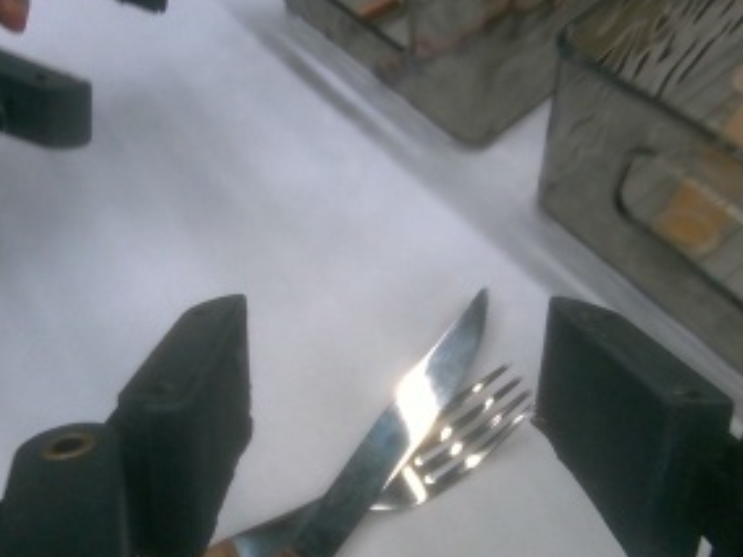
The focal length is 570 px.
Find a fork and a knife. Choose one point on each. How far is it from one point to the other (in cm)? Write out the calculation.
Fork: at (489, 408), depth ≈ 19.1 cm
Knife: at (431, 382), depth ≈ 19.1 cm
Offset across the image ≈ 2.1 cm
Depth offset = 19.1 - 19.1 = 0.0 cm
Total distance = sqrt(offset across the image^2 + depth offset^2) = sqrt(2.1^2 + 0.0^2) = 2.1 cm
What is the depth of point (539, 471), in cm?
18.1
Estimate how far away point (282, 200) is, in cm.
24.7
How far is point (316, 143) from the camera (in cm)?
25.8
